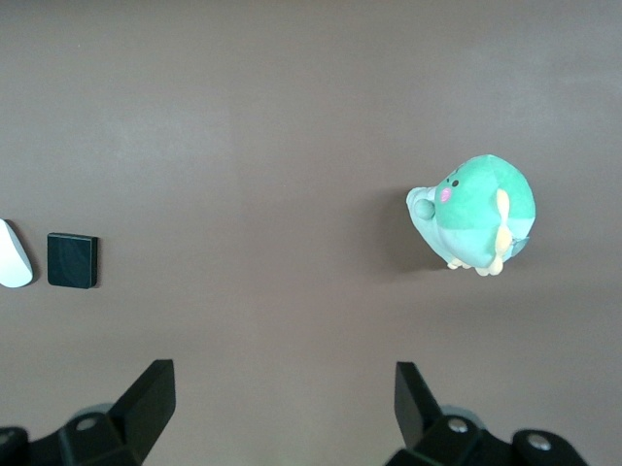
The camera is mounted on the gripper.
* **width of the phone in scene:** 79 millimetres
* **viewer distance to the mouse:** 600 millimetres
